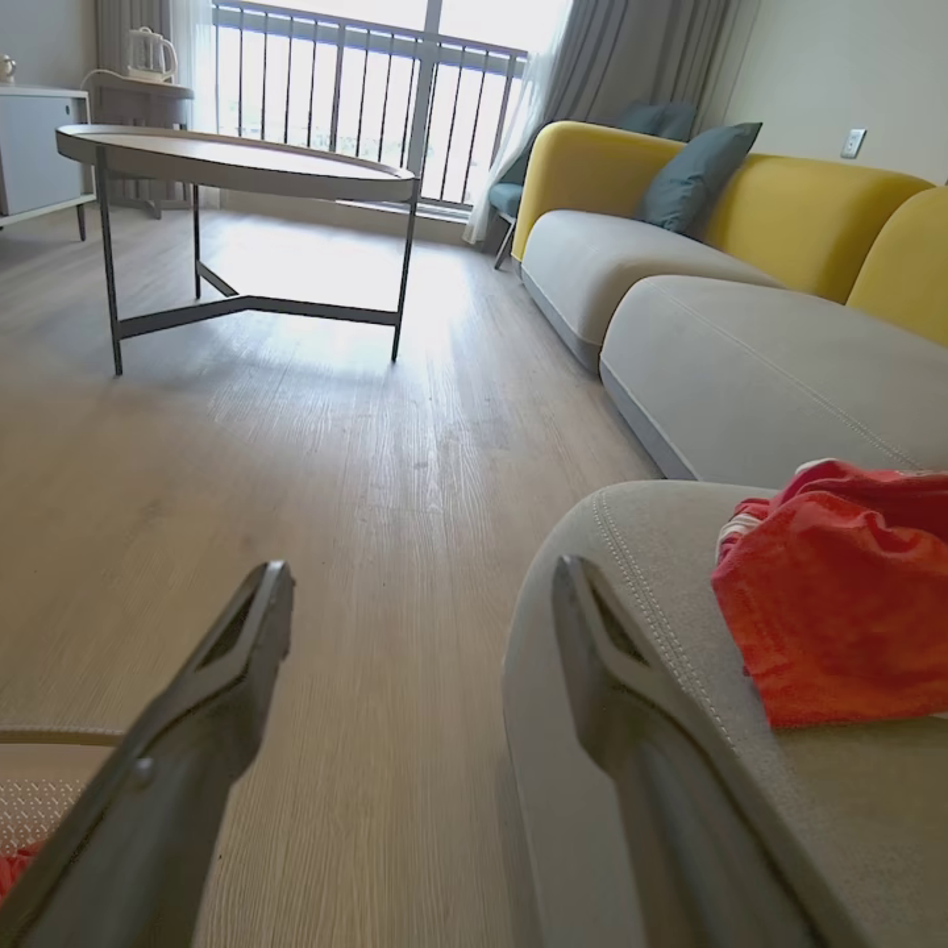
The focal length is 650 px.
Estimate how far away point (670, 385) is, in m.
1.258
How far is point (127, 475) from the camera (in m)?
1.087
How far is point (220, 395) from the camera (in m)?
1.414
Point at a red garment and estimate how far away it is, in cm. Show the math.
Pixel: (878, 607)
Endpoints: (886, 470), (904, 718)
Apparent size = √((904 - 886)² + (718 - 470)²) = 249 px
Physical size ≈ 11.3 cm
Distance = focal length × physical size / apparent size = 650 × 11.3 / 249 = 29.5 cm
